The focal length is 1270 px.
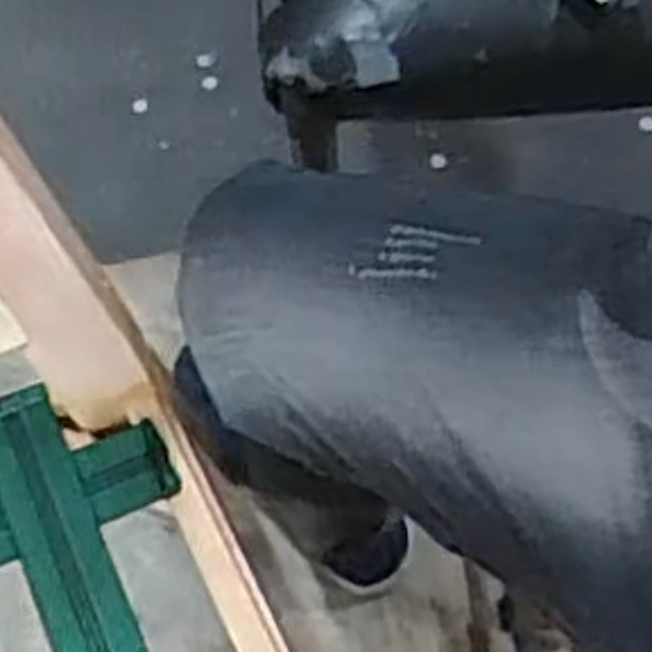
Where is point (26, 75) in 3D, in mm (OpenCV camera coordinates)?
(-307, -256, 1297)

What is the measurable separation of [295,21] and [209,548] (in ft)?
1.052

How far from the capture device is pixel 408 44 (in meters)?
0.763

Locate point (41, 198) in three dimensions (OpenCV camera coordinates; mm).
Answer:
(-130, -59, 585)

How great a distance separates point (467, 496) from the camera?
0.593 m

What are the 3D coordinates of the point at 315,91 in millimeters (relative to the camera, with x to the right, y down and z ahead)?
(-6, -144, 775)

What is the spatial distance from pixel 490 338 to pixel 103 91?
0.862 metres

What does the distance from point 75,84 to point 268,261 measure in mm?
775

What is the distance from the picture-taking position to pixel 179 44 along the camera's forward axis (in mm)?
1360

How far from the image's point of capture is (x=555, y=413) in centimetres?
56.6

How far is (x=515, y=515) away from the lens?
583 millimetres

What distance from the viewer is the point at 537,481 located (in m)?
0.575

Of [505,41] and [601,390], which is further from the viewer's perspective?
[505,41]

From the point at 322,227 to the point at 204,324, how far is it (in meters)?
0.082

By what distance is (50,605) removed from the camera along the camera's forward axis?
69.3cm

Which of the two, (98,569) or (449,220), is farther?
(98,569)

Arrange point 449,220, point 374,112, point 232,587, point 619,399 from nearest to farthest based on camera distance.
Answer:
point 619,399 < point 449,220 < point 232,587 < point 374,112

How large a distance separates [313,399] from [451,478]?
7.8 cm

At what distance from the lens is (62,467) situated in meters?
0.726

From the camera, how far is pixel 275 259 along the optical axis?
62.2cm

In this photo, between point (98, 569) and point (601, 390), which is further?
point (98, 569)

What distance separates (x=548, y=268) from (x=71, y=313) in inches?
9.57

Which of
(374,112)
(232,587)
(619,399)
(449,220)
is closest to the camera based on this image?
(619,399)
